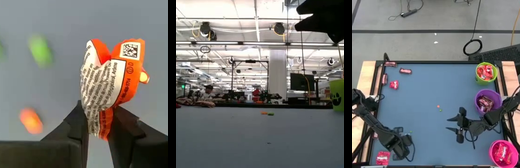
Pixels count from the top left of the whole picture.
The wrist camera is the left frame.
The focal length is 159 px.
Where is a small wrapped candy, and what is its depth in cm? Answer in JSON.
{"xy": [110, 80], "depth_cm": 6.7}
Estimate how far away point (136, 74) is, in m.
0.07
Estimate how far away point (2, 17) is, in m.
0.11
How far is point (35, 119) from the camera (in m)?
0.13
